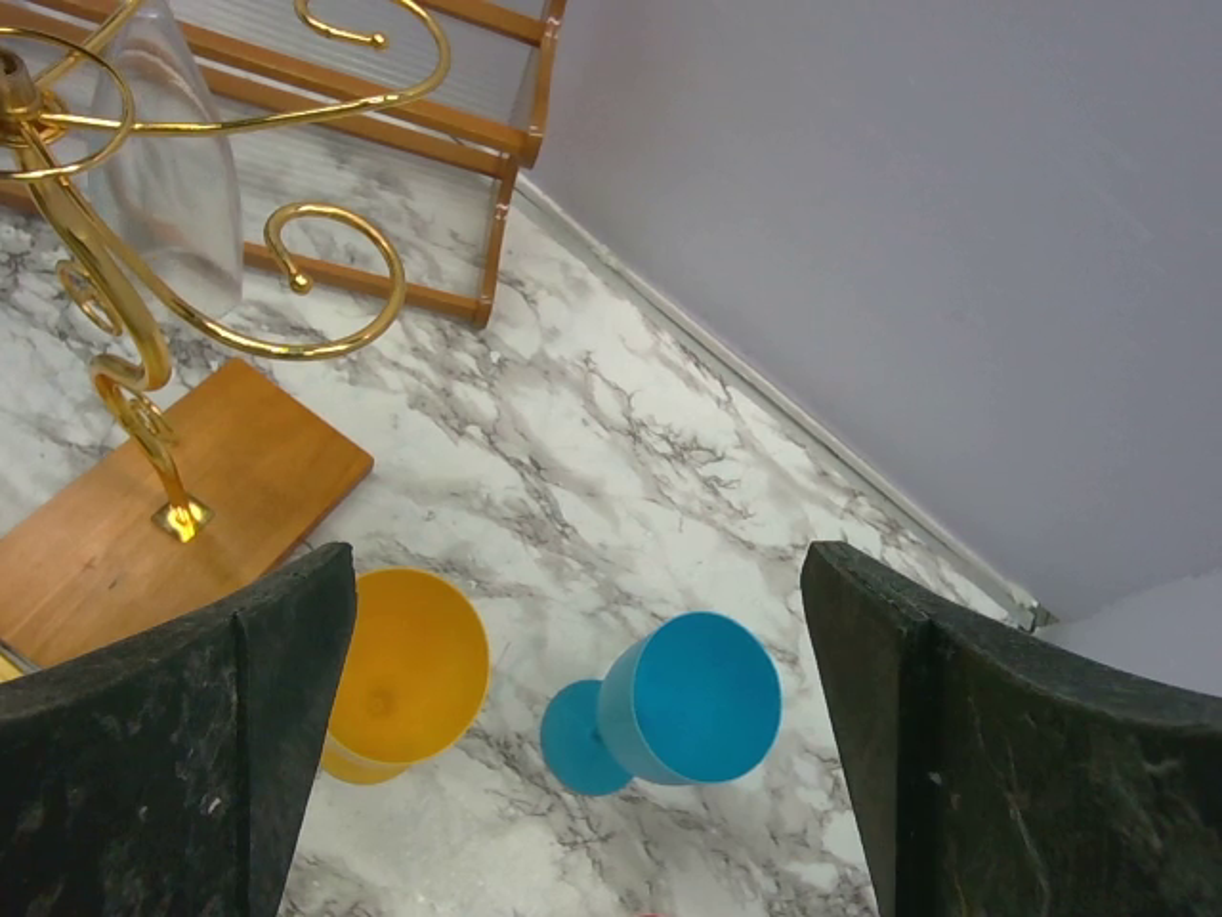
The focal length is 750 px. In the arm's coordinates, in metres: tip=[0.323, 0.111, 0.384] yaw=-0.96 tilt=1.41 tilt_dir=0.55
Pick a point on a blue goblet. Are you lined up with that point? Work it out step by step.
Blue goblet: pixel (692, 700)
Spot straight below the gripper: (412, 747)
Error right in the image ≈ 0.161 m
Error up in the image ≈ 0.038 m
Image right, in the arm's axes = (cos(yaw), sin(yaw)) = (cos(-0.96), sin(-0.96)) = (0.574, -0.819)
Image up, in the arm's axes = (-sin(yaw), cos(yaw)) = (0.819, 0.574)
Move = error right × image right + error up × image up = 0.161 × (0.574, -0.819) + 0.038 × (0.819, 0.574) = (0.124, -0.110) m
Target = tip + move = (0.323, 0.111) + (0.124, -0.110) = (0.447, 0.001) m
Distance to move = √(0.124² + (-0.110)²) = 0.166 m
Lined up (within 0.02 m)? 0.166 ≥ 0.02, so no
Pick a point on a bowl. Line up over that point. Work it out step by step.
Bowl: pixel (168, 163)
Spot straight below the gripper: (412, 747)
Error right in the image ≈ -0.121 m
Error up in the image ≈ 0.155 m
Image right, in the arm's axes = (cos(yaw), sin(yaw)) = (cos(-0.96), sin(-0.96)) = (0.574, -0.819)
Image up, in the arm's axes = (-sin(yaw), cos(yaw)) = (0.819, 0.574)
Move = error right × image right + error up × image up = -0.121 × (0.574, -0.819) + 0.155 × (0.819, 0.574) = (0.057, 0.188) m
Target = tip + move = (0.323, 0.111) + (0.057, 0.188) = (0.380, 0.299) m
Distance to move = √(0.057² + 0.188²) = 0.196 m
Lined up before the move (within 0.02 m)? 0.196 ≥ 0.02, so no
